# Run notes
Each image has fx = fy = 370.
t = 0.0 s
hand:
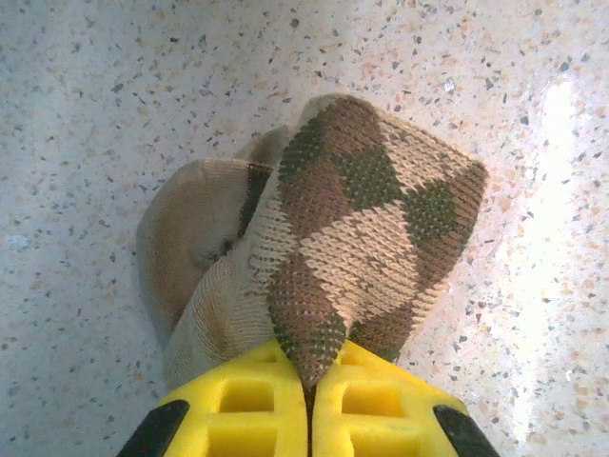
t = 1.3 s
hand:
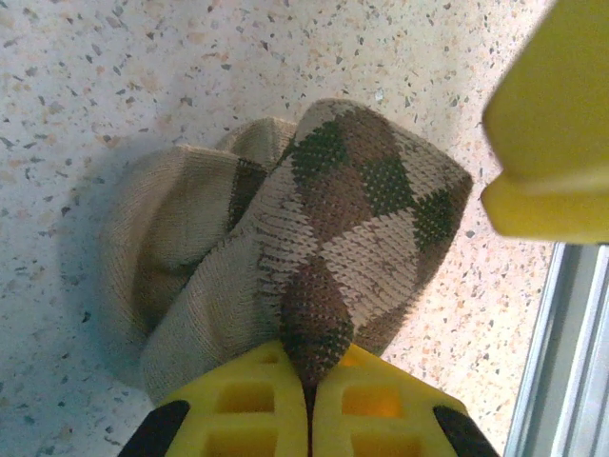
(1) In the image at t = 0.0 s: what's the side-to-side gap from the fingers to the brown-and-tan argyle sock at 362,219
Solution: 1.1 cm right.
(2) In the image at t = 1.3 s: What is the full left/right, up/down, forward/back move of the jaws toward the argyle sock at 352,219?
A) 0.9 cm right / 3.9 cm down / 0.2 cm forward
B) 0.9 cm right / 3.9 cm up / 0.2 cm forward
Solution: B
